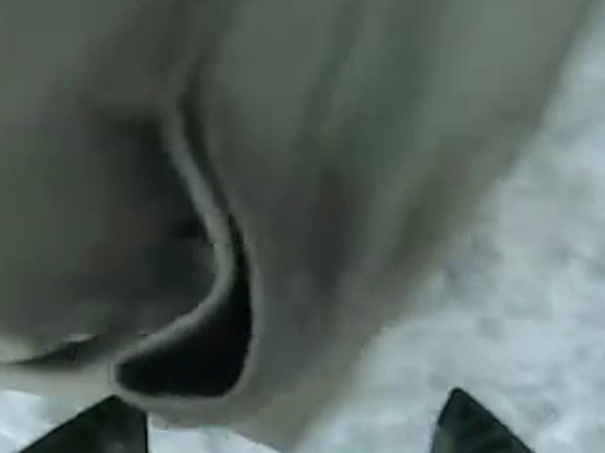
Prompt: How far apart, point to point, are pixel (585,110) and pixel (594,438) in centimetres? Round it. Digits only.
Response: 7

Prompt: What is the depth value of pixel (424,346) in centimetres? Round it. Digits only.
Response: 16

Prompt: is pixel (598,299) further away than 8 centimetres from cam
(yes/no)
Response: yes

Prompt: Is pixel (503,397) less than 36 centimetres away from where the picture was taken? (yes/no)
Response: yes

